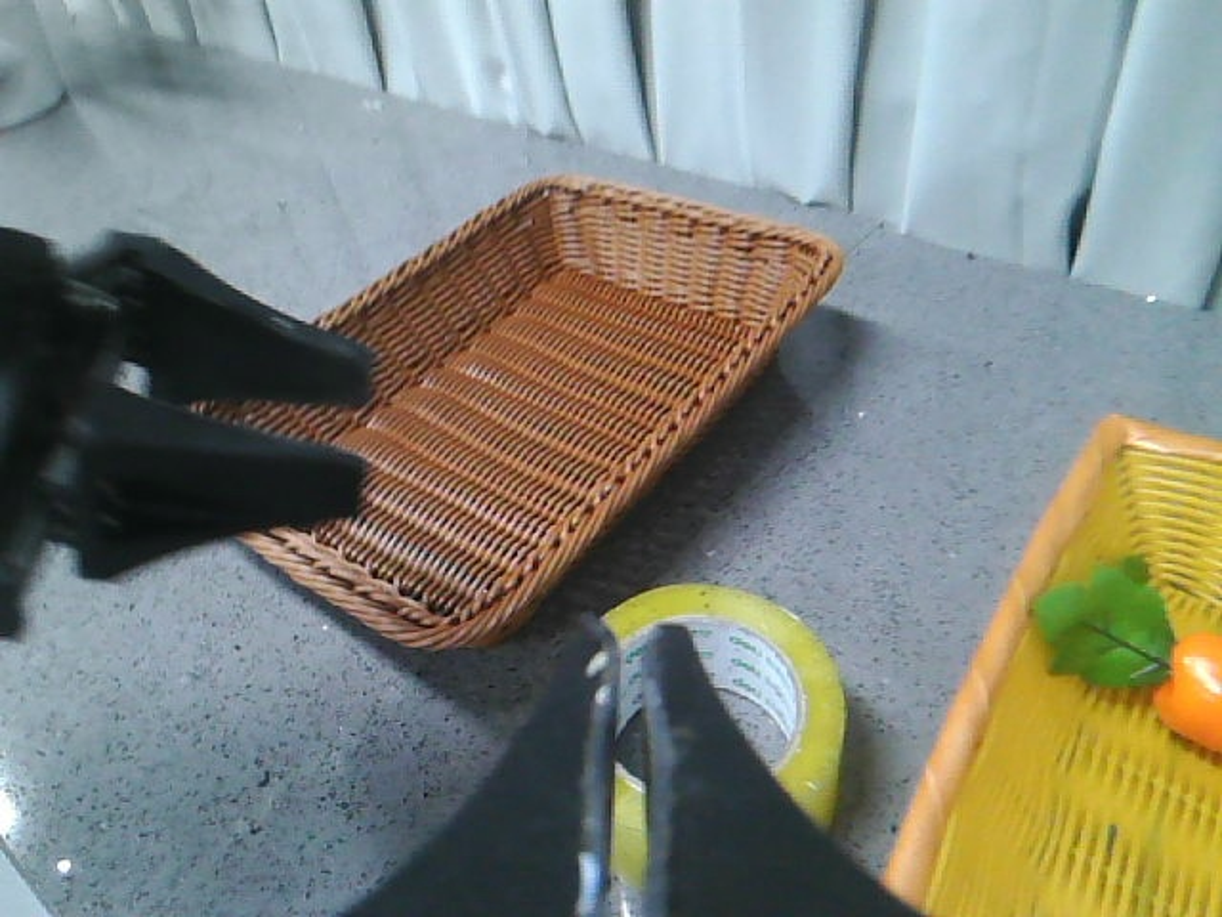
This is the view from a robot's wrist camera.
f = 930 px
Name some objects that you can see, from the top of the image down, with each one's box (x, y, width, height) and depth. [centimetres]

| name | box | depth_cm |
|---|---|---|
| white curtain | [61, 0, 1161, 306] | 54.1 |
| brown wicker basket | [206, 178, 636, 470] | 58.1 |
| yellow crate | [886, 416, 336, 501] | 33.7 |
| orange fruit with leaf | [1033, 558, 189, 195] | 35.8 |
| yellow tape roll | [603, 585, 243, 301] | 37.9 |

